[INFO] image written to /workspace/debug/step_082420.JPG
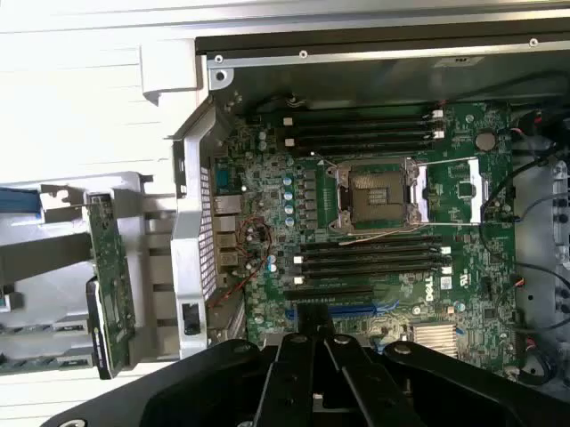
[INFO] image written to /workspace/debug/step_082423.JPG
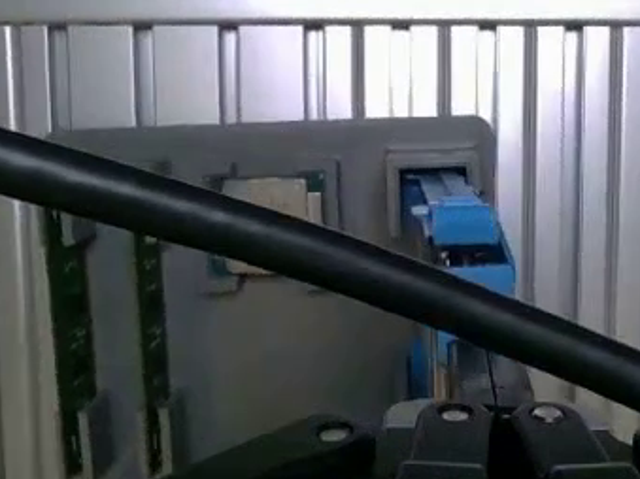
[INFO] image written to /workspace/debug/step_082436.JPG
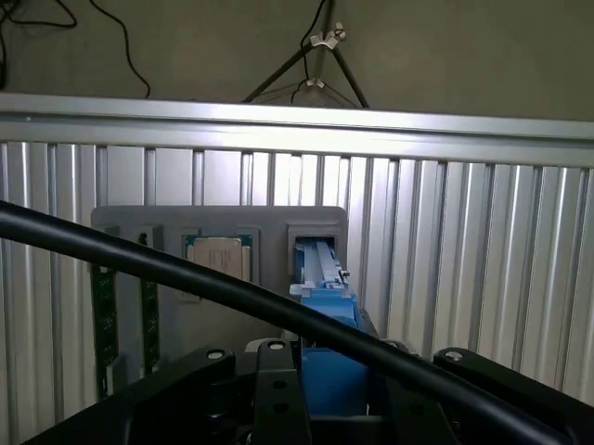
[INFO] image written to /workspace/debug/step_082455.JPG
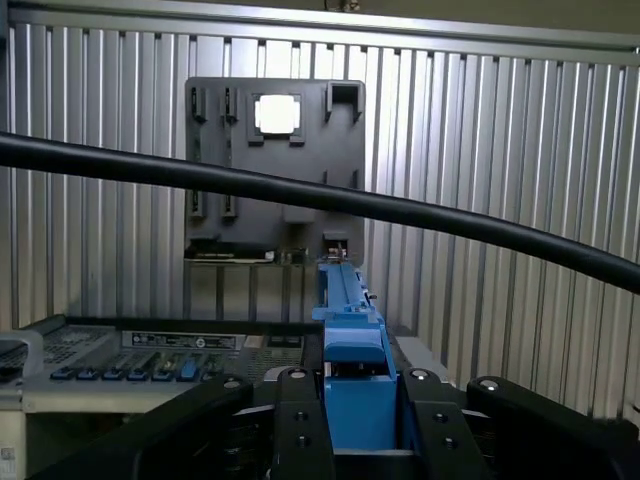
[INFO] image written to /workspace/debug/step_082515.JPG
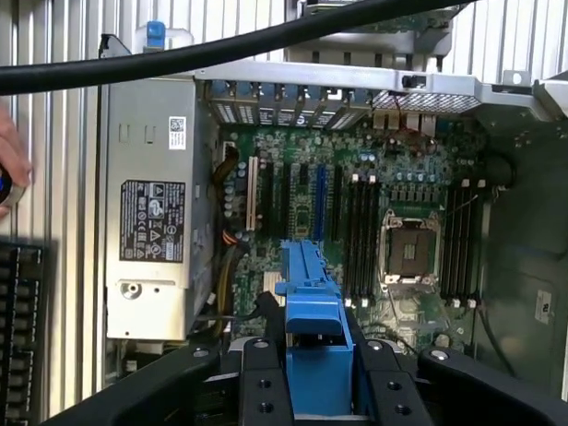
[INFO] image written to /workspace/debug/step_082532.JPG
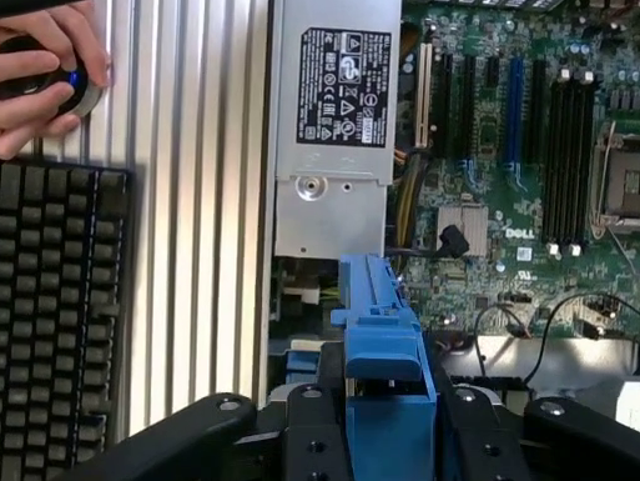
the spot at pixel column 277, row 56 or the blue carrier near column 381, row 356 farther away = spot at pixel column 277, row 56
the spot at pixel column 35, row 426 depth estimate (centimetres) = 43
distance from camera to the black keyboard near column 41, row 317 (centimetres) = 42
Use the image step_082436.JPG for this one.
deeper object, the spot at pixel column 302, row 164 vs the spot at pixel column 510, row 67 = spot at pixel column 510, row 67
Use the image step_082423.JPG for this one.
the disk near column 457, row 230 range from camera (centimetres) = 18
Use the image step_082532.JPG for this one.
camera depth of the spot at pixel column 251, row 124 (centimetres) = 44
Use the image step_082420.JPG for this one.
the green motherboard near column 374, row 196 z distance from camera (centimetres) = 36
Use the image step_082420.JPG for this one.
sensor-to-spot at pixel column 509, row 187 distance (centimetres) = 36
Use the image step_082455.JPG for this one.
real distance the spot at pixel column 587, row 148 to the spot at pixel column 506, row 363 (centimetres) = 29
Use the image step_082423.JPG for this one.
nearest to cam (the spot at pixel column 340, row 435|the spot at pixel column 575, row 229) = spot at pixel column 340, row 435
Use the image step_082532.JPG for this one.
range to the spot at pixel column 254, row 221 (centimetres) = 45
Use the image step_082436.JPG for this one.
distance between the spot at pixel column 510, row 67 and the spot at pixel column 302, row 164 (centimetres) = 117
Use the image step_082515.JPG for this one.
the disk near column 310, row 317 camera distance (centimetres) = 12
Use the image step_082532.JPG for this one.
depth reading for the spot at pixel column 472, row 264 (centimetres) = 43
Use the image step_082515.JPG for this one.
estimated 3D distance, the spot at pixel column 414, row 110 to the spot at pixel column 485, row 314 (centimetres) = 26
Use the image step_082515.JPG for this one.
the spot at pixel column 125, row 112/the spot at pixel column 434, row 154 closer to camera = spot at pixel column 125, row 112
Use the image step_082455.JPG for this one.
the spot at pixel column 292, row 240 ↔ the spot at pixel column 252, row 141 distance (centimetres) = 12
